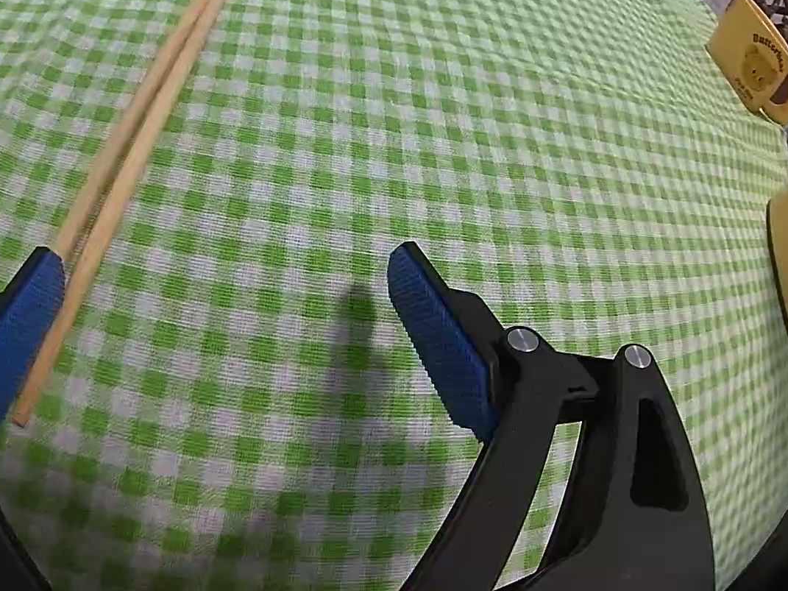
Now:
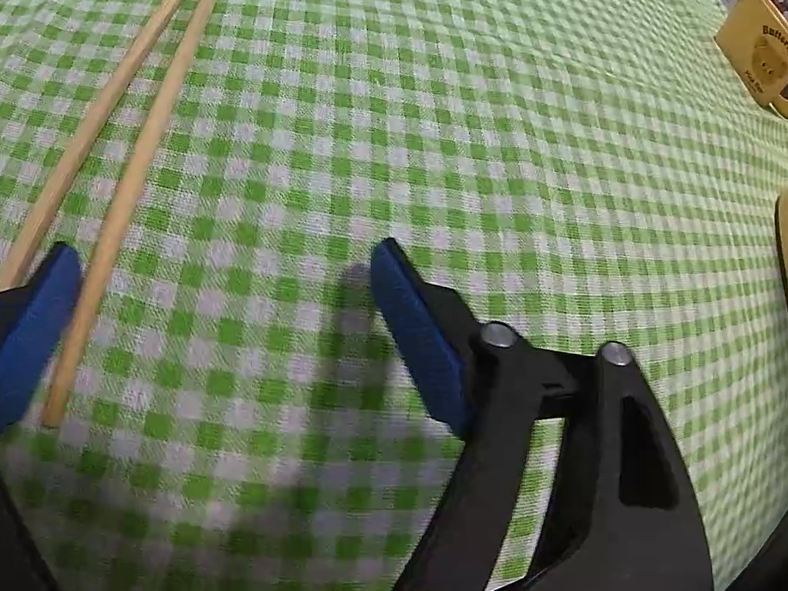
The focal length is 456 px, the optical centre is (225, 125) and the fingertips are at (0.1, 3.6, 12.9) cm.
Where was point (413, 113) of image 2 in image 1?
[425, 131]
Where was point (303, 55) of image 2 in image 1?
[319, 74]
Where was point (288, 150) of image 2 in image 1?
[309, 170]
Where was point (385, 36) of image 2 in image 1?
[396, 55]
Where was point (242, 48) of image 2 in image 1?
[259, 68]
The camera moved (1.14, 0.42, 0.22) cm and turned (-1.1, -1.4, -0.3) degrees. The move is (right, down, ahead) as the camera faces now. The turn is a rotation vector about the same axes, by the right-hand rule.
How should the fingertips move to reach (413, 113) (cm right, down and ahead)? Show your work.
Same point in image 1: (425, 131)
Lens distortion: too large to triangulate
Depth by eye ~ 16.0 cm
Right of the camera ~ 7.0 cm
Down from the camera ~ -0.4 cm
From the fingertips = (right, down, depth) - fingertips = (7.0, -0.4, 16.0) - (0.1, 3.6, 12.9) = (6.9, -4.0, 3.1) cm
Between the fingers? no
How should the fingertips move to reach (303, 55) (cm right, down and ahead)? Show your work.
Same point in image 1: (319, 74)
Lens distortion: small
With the camera's turn undone = (319, 74) rotated by (1.1, 1.4, 0.3) degrees = (331, 65)
Disparity in x = 331 - 303 = 28 px
Pixels from centre = 331 - 225 = 106 px
Depth = (focal length * move right - pixels from centre * move ahead) / disparity = (456 * 1.14 - 106 * 0.22) / 28 = (519.84 - 23.32) / 28 = 496.52 / 28 = 17.7 cm
Right of the camera = (x - centre x) * depth / focal length = (303 - 225) * 17.7 / 456 = 3.0 cm
Down from the camera = (y - centre y) * depth / focal length = (55 - 125) * 17.7 / 456 = -2.7 cm
From the fingertips = (right, down, depth) - fingertips = (3.0, -2.7, 17.7) - (0.1, 3.6, 12.9) = (2.9, -6.3, 4.8) cm
Between the fingers? no
